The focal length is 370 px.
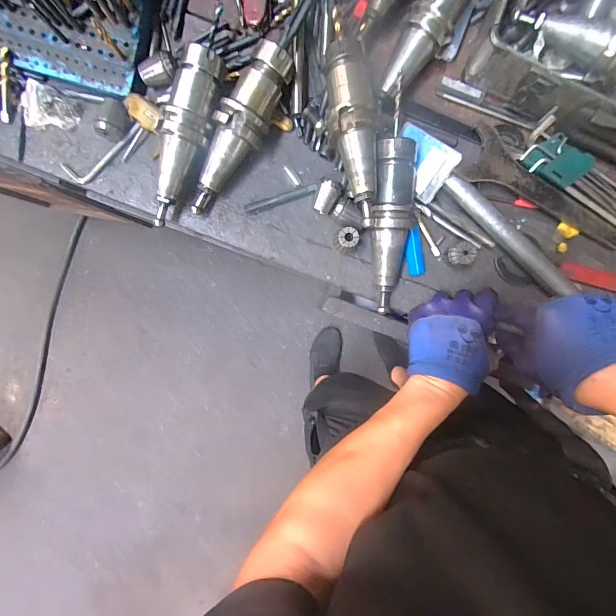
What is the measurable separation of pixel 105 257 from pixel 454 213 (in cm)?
115.0

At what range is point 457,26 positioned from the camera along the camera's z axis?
0.414 metres

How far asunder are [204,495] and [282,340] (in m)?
0.611

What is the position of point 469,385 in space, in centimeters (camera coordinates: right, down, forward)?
(18.2, 8.7, 41.3)

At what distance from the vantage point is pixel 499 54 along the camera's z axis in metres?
0.384

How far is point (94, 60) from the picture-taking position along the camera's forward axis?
1.362 feet

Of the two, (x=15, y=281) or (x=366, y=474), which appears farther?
(x=15, y=281)

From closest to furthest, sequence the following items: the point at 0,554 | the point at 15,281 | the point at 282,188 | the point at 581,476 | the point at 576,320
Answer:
the point at 576,320, the point at 581,476, the point at 282,188, the point at 15,281, the point at 0,554

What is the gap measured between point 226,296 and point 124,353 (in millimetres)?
405

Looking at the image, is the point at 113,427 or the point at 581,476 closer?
the point at 581,476

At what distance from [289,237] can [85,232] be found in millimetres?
1032

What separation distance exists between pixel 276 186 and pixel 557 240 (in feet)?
1.182

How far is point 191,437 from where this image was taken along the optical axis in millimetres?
1293

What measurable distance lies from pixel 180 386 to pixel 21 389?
52.1 cm

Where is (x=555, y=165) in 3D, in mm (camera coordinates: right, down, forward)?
(295, -170, 436)

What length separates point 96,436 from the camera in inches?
50.43

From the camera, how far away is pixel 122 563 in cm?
134.0

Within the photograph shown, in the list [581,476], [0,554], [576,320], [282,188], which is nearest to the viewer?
[576,320]

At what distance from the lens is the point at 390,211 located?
41.4cm

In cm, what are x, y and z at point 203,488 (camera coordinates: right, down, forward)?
(-36.7, 63.6, 128.7)

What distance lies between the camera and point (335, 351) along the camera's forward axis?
4.089 ft

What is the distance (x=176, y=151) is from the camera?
1.341ft

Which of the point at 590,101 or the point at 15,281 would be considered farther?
the point at 15,281
